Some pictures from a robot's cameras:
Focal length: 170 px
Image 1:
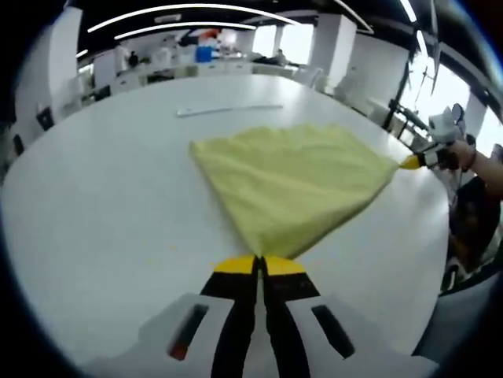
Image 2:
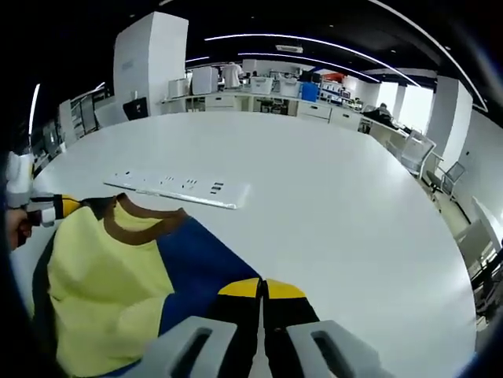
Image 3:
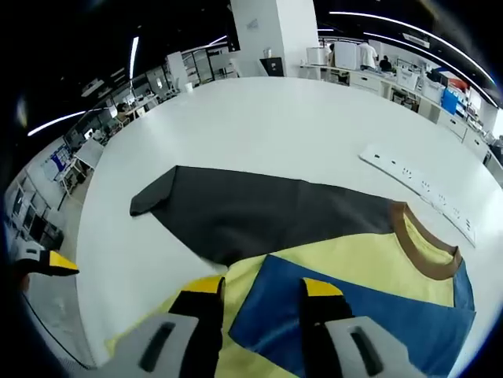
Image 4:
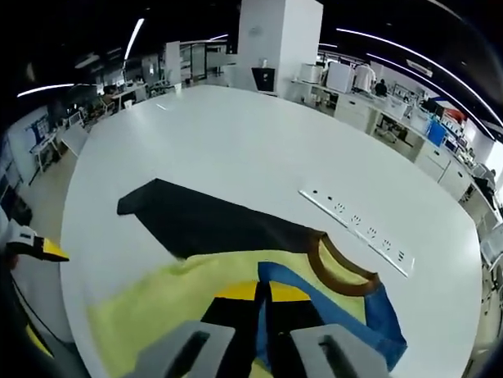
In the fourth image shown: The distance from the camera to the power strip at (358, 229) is 27.2cm.
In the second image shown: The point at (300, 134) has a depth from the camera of 43.4cm.
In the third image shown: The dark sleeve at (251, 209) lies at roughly 19.1cm from the camera.
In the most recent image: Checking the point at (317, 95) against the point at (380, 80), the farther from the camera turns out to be the point at (380, 80).
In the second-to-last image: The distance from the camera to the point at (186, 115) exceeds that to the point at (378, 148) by 27.8cm.
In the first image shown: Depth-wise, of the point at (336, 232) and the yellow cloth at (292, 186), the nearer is the point at (336, 232).
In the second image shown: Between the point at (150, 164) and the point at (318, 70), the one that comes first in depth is the point at (150, 164).
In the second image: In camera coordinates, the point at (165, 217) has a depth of 16.7cm.
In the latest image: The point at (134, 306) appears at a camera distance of 16.0cm.
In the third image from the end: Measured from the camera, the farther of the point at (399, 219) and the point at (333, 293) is the point at (399, 219).
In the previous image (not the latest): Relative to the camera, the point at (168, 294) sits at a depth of 13.4cm.
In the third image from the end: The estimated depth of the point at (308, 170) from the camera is 27.3cm.
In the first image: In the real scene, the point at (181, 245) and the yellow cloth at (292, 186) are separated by 13.7cm, point to point.
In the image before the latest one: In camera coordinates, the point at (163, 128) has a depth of 47.7cm.
